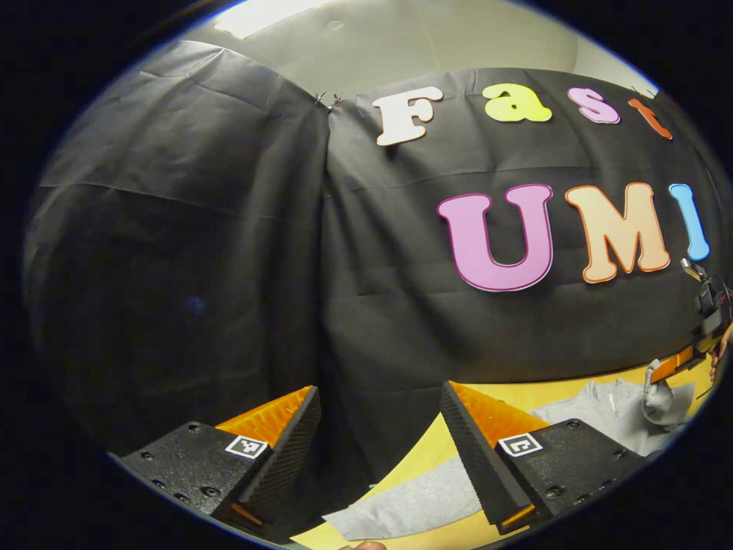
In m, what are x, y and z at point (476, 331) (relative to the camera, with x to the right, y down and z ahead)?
(0.305, 0.179, 0.618)

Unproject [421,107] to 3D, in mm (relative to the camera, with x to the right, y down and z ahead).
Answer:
(188, -693, 673)

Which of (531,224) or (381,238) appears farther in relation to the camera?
(381,238)

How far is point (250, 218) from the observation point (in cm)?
48.8

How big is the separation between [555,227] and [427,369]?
603 millimetres

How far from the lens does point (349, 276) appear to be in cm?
76.3

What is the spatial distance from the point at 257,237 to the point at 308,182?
0.301 meters

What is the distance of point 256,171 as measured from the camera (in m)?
0.506

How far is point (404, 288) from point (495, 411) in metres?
0.626

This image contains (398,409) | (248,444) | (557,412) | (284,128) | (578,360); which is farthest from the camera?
(398,409)

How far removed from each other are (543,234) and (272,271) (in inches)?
27.20

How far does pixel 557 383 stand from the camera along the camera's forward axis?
1.530ft

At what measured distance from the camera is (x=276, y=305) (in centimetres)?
53.9

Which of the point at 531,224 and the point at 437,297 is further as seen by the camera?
the point at 437,297

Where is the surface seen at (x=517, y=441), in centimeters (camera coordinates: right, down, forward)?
(5.4, 7.0, 5.7)

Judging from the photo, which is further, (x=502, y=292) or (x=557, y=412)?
(x=502, y=292)

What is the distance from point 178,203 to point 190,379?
14.37 inches

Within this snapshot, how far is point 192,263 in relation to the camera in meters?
0.370

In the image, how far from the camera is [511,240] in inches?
22.17

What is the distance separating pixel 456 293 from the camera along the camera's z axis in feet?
2.104

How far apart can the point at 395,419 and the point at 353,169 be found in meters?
0.973

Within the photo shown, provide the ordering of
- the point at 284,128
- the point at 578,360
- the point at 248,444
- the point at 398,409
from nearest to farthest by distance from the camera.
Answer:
the point at 248,444 → the point at 578,360 → the point at 284,128 → the point at 398,409

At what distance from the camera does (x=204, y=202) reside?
39.1 centimetres
